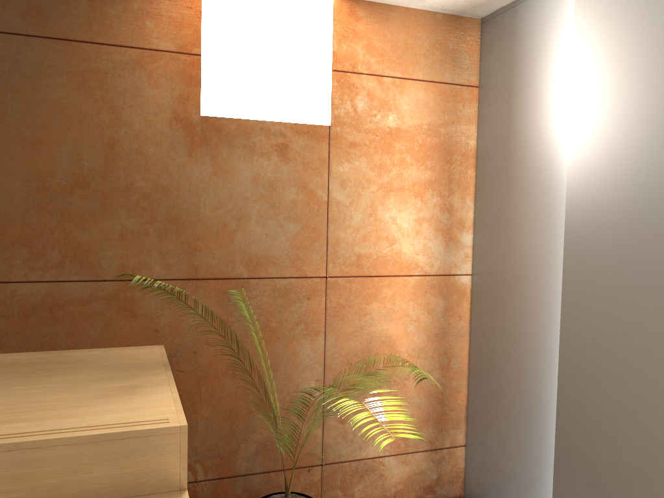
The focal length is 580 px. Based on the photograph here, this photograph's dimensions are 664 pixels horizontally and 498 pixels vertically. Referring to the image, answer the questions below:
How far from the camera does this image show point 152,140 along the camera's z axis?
2437 mm

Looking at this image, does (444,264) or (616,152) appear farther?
(444,264)

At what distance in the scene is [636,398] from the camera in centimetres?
195

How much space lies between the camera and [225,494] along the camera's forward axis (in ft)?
8.66

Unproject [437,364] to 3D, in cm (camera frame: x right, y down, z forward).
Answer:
(55, 60, 298)

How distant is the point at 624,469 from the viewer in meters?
1.99

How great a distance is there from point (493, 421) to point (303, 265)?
1217 millimetres

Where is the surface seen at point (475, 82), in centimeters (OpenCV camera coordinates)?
(74, -86, 295)

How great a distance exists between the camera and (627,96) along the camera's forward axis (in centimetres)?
197

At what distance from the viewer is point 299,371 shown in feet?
8.94

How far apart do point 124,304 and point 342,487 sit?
1382 millimetres

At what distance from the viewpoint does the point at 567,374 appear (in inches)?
86.1

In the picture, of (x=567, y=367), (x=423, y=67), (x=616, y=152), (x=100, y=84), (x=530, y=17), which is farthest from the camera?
(x=423, y=67)

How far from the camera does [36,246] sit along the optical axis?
2.31 meters

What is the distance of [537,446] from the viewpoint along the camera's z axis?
2530mm

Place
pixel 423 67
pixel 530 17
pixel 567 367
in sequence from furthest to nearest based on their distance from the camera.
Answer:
pixel 423 67 → pixel 530 17 → pixel 567 367

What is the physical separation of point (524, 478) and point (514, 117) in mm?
1663

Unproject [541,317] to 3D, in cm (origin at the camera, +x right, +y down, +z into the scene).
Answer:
(91, 30, 251)

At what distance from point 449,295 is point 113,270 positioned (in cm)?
163

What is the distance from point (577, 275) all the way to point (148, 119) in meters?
1.83

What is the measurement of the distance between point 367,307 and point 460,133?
1.01 m

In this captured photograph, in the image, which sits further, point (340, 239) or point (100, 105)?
point (340, 239)

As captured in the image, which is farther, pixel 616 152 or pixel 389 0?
pixel 389 0
